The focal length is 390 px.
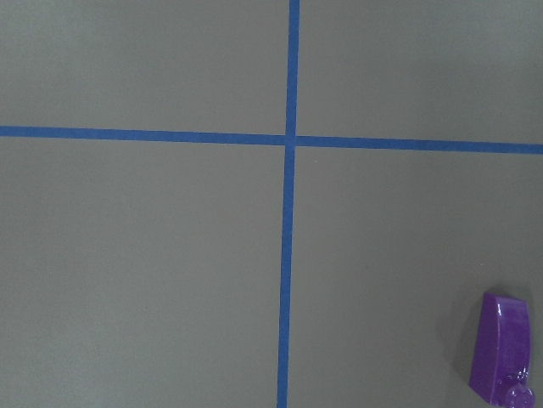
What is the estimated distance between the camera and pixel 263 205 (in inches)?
15.02

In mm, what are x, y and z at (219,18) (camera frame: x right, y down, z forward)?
(-50, -180, 377)

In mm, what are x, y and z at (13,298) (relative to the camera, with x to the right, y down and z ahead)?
(-249, 89, 380)

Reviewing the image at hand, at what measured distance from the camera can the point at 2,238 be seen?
37.9 cm

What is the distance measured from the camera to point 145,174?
379mm

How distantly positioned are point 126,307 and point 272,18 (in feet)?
1.02

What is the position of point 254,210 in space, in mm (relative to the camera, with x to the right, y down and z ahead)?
(-16, 4, 382)

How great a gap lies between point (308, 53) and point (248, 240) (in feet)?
0.62

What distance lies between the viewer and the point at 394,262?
38.5 cm

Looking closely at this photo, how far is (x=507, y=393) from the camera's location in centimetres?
33.7

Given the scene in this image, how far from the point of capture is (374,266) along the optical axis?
0.39 m

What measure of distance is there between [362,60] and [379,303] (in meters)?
0.24

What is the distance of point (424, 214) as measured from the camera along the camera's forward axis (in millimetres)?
384

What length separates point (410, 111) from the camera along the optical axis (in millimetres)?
382

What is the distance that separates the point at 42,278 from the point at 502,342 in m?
0.43

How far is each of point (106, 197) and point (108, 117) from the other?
7.6 centimetres

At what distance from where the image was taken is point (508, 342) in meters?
0.35

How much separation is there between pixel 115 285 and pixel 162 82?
0.657ft
